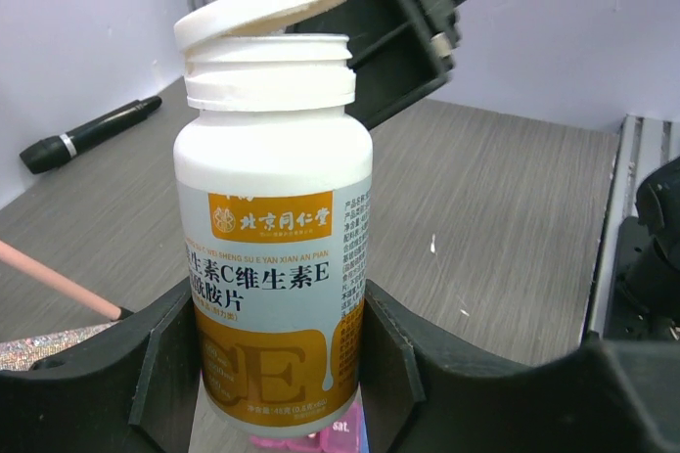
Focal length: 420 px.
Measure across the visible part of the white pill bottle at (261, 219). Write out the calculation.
Physical size ~ 4.4 cm
Opposite edges: (182, 219), (367, 219)
Size in pixels = 367 - 182 = 185 px
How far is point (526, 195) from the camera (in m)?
0.50
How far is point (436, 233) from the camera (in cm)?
47.6
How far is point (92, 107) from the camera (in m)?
0.70
